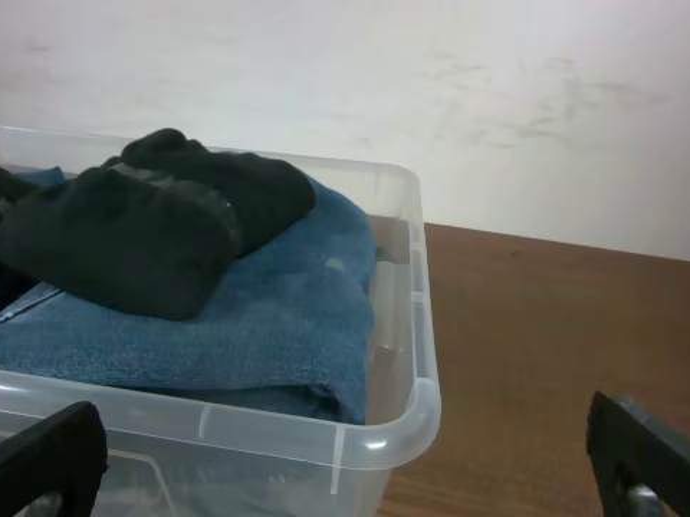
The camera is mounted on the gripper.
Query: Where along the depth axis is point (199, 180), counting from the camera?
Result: Somewhere near 0.27m.
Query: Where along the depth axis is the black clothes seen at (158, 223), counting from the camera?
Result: Somewhere near 0.22m.
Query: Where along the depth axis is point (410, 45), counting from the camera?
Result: Somewhere near 0.53m.
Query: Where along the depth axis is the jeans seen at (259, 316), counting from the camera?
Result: Somewhere near 0.21m.
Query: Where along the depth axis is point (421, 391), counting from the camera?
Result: Somewhere near 0.15m.
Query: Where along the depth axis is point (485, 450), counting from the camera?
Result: Somewhere near 0.31m.
